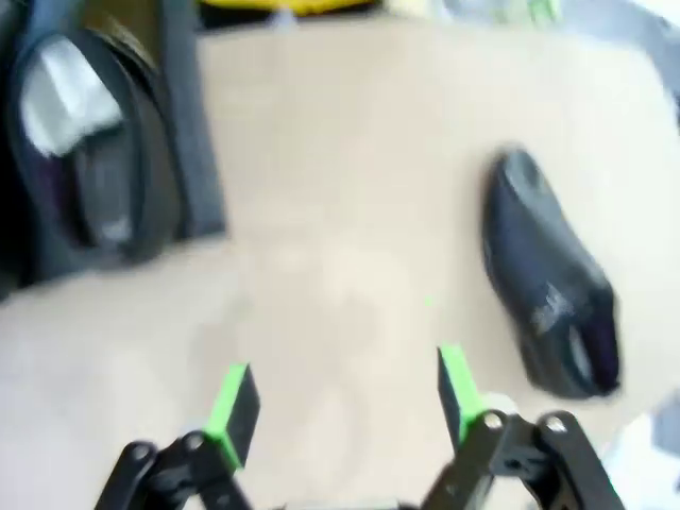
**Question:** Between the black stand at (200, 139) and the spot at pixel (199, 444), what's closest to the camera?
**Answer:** spot at pixel (199, 444)

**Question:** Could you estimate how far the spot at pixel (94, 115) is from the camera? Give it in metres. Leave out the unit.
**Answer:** 0.143

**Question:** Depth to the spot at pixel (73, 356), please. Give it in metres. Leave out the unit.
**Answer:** 0.269

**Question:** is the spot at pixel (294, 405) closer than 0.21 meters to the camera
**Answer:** no

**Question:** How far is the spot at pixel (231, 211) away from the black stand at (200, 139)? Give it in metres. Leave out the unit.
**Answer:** 0.085

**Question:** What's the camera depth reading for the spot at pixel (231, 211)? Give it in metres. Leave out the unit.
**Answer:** 0.308

